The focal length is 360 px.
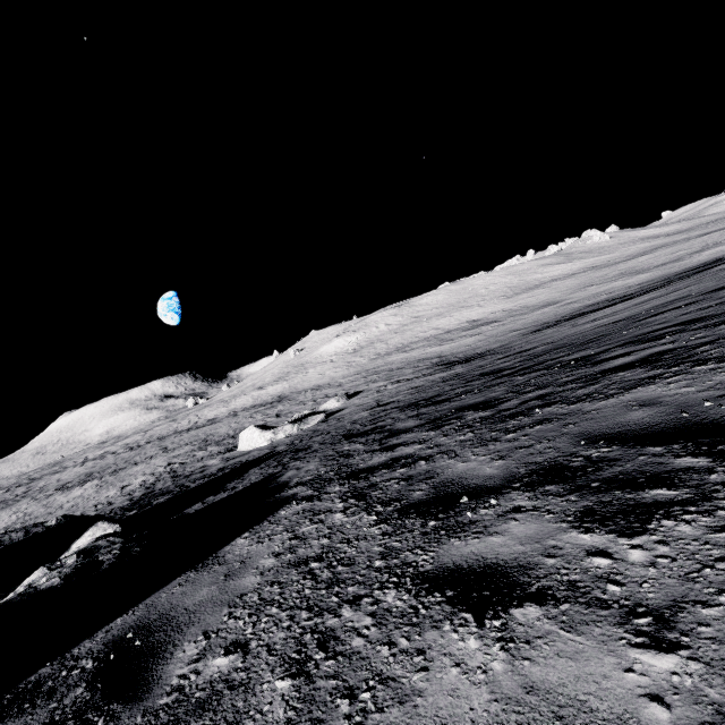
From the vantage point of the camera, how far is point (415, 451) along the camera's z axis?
5.06 meters

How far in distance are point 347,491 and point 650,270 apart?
45.5 m

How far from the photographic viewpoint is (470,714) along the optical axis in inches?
48.1

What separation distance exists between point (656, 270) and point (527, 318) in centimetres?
1379

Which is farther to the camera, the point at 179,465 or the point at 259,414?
the point at 259,414

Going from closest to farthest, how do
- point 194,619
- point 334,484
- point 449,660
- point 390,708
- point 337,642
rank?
point 390,708 → point 449,660 → point 337,642 → point 194,619 → point 334,484

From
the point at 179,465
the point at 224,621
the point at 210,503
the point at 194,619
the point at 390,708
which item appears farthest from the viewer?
the point at 179,465

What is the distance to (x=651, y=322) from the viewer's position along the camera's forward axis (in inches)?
335

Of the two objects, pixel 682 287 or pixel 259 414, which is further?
pixel 259 414

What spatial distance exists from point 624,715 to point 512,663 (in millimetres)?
370

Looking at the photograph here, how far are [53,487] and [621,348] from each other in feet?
172

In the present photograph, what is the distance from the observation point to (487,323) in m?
43.5

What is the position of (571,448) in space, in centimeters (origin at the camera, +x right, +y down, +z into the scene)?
(177, 73, 307)

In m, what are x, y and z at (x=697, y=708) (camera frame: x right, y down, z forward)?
(0.92, 0.95, 1.00)

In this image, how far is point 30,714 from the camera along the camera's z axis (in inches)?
89.4

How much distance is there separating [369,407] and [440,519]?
45.2ft

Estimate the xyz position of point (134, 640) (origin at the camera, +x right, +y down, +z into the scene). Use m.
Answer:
(-1.70, 2.08, 2.71)

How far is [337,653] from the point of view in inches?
68.9

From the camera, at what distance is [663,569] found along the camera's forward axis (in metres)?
1.50

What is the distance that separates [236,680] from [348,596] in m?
0.68

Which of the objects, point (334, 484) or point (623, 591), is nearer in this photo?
point (623, 591)

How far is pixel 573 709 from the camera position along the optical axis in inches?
43.8

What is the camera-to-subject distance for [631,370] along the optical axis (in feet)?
15.9
